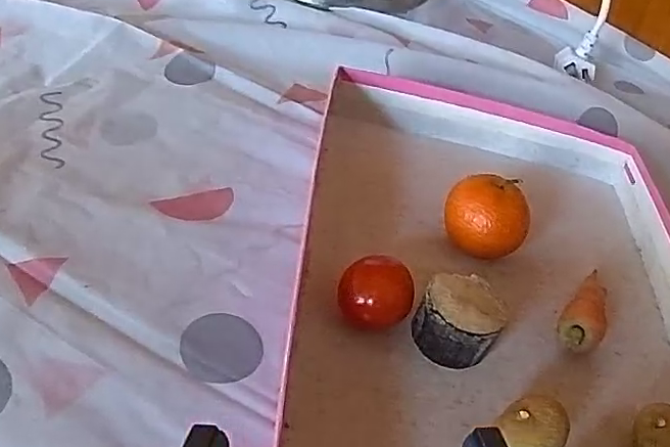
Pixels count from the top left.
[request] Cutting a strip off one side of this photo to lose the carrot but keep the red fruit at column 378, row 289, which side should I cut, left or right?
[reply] Right
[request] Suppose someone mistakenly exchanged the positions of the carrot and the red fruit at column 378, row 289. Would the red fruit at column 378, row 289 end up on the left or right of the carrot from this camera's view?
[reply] Right
